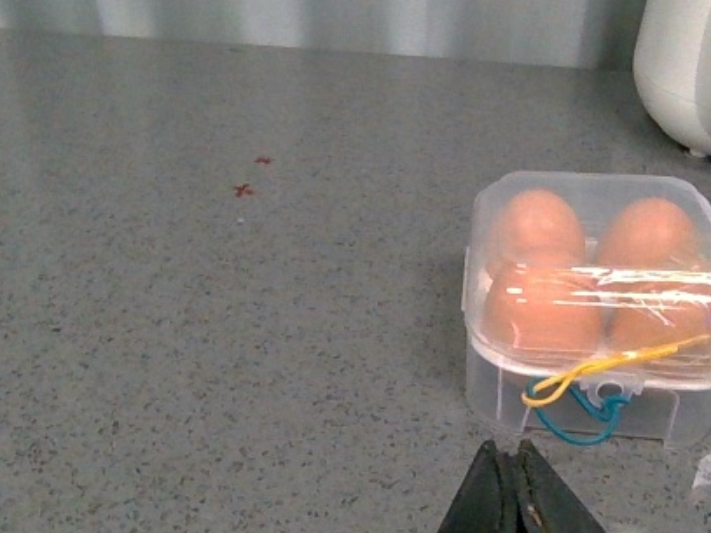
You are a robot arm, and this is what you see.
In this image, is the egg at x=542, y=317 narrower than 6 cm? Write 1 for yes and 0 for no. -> 1
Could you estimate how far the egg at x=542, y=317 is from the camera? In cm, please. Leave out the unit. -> 23
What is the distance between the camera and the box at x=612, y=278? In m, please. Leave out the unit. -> 0.23
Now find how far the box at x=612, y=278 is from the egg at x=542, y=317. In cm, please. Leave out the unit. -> 3
